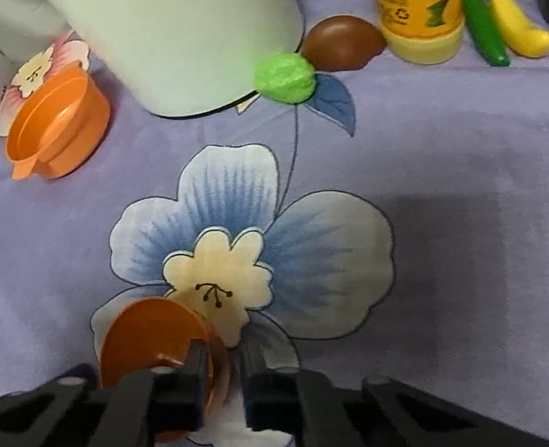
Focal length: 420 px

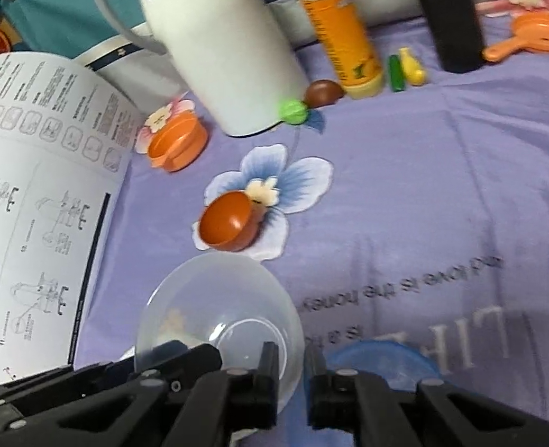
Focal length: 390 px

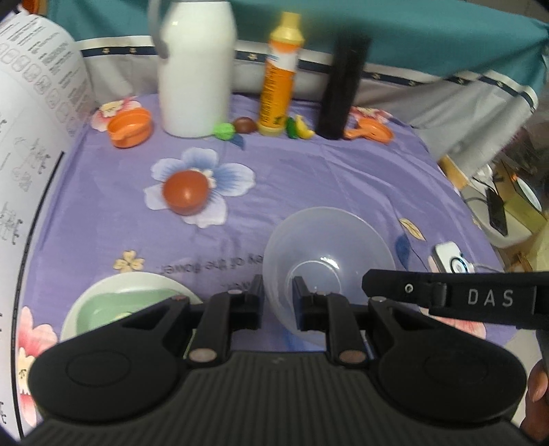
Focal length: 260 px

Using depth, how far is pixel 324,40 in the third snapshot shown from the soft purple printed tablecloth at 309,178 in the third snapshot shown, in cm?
30 cm.
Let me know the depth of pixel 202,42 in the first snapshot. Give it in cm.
23 cm.
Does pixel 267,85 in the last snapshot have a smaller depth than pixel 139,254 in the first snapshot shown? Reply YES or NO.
NO.
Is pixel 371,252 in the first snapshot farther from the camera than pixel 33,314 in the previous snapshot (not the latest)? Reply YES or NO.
NO.
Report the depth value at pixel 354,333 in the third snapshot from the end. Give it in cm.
18 cm.
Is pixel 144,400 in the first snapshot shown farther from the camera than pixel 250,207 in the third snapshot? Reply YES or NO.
NO.
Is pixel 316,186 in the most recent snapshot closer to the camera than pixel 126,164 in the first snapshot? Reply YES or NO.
NO.
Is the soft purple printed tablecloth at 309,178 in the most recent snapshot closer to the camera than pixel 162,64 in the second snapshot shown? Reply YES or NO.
YES.
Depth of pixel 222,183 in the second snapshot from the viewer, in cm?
49 cm.
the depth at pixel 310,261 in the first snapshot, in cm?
21 cm.
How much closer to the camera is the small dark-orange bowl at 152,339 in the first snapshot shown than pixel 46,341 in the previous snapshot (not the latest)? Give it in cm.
30 cm.
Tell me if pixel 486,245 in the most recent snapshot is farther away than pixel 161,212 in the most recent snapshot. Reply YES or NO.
YES.
